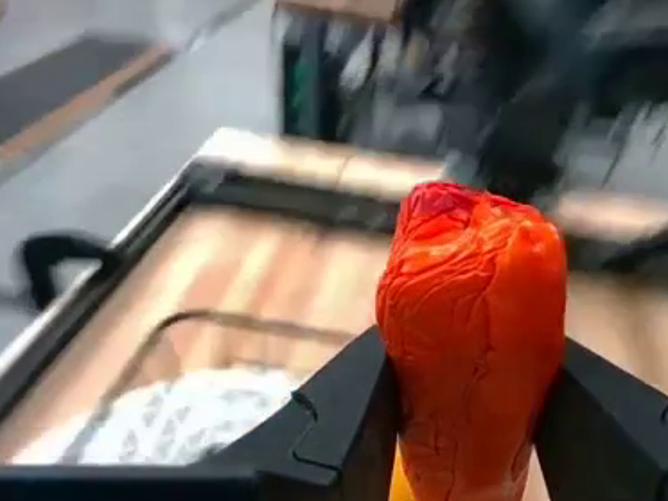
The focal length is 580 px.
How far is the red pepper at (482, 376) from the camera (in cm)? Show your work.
True size: about 2.4 cm
Endpoints: (395, 376), (553, 376)
Size in the image = 553 - 395 = 158 px
Distance from the camera = focal length * true size / size in the image = 580 * 2.4 / 158 = 8.8 cm
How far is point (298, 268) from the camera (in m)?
0.607
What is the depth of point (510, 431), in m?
0.089
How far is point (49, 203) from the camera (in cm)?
204.6
